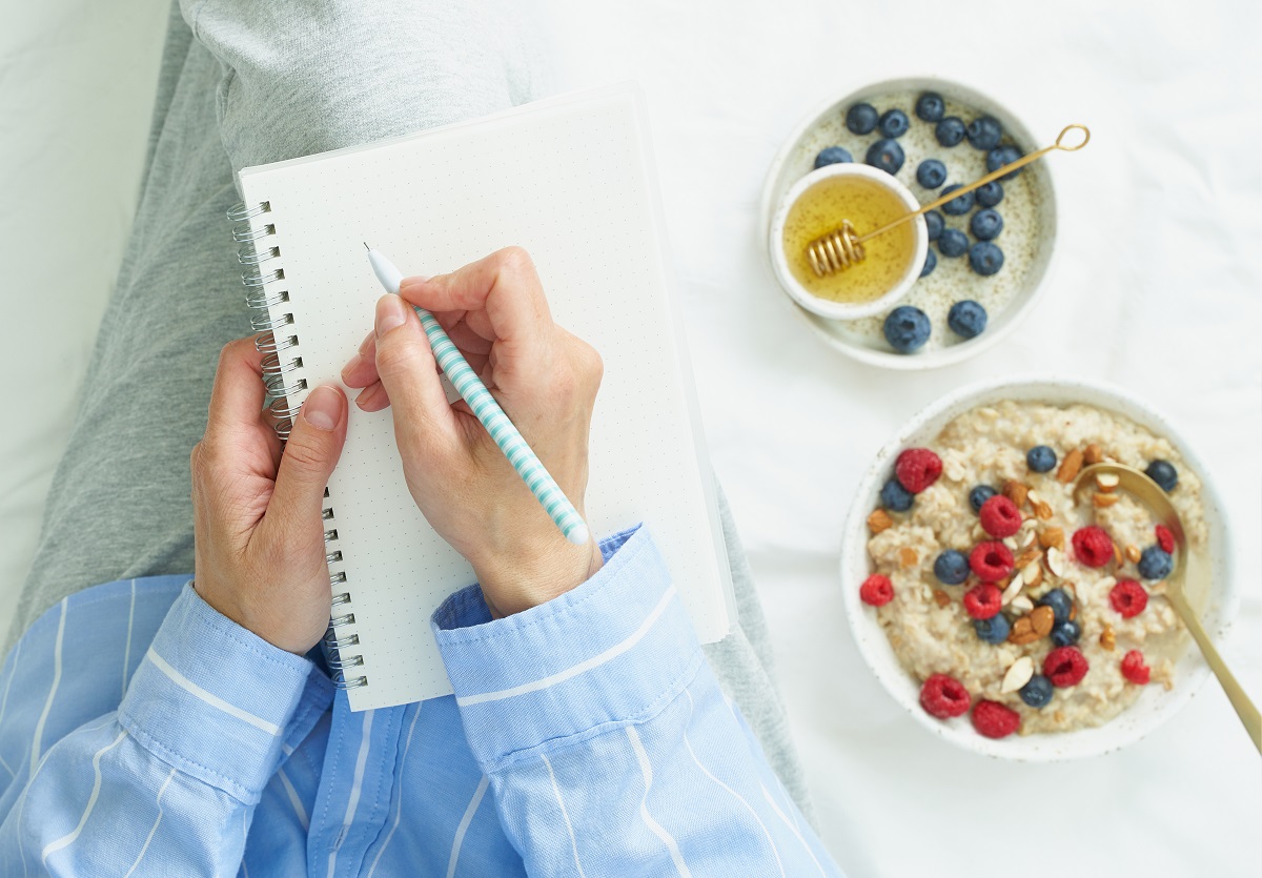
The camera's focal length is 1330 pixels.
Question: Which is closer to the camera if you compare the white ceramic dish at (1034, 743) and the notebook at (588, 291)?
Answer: the notebook

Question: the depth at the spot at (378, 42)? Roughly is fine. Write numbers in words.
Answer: fifty-two centimetres

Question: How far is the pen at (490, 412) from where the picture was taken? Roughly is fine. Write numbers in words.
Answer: forty-three centimetres

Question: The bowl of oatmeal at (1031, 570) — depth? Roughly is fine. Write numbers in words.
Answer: sixty-one centimetres

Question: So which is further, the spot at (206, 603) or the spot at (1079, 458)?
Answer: the spot at (1079, 458)

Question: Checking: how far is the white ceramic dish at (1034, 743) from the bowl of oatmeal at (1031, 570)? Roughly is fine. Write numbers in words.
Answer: eight centimetres

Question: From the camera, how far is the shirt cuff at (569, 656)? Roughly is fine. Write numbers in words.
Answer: forty-seven centimetres

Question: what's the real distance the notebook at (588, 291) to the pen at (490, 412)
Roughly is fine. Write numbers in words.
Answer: ten centimetres

